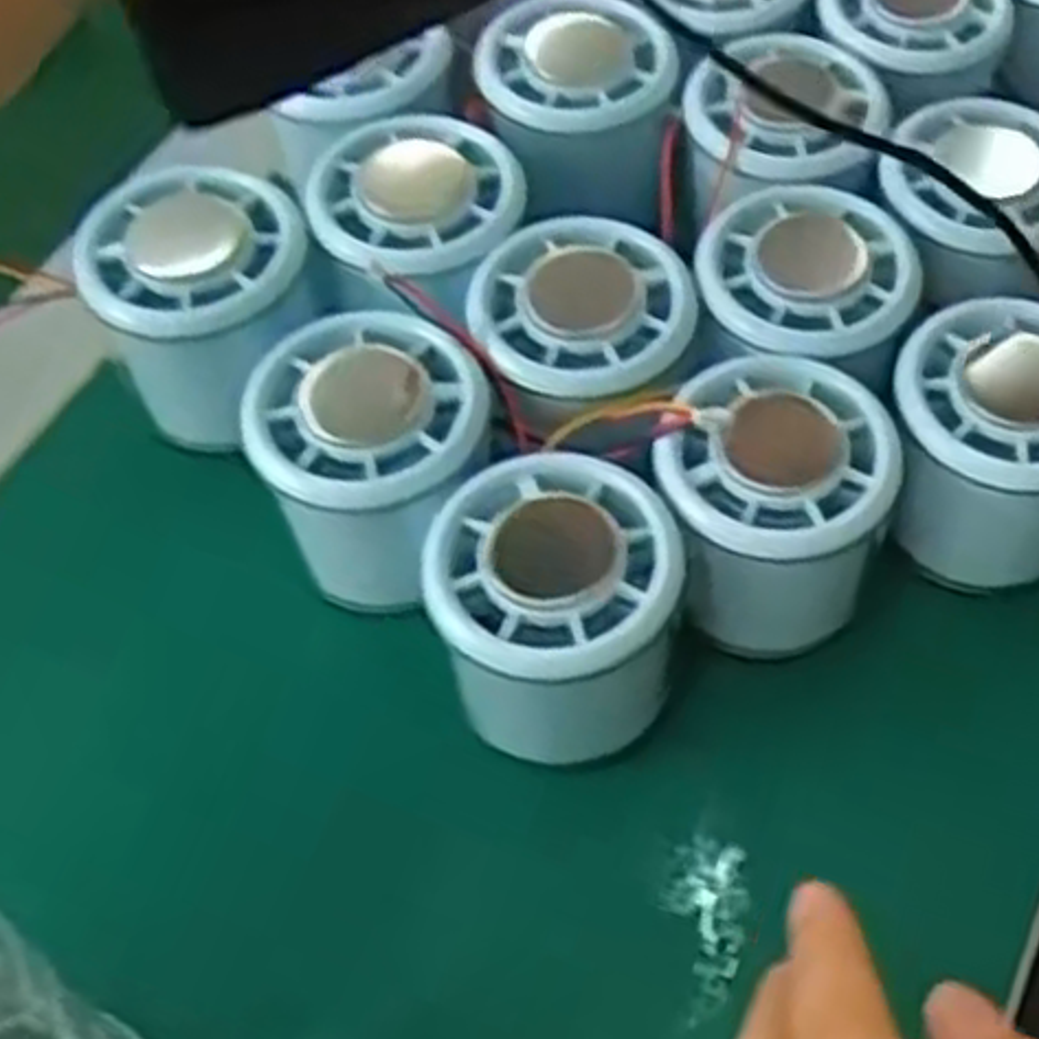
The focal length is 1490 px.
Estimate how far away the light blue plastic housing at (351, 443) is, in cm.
38.1
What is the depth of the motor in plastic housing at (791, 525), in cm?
37.0
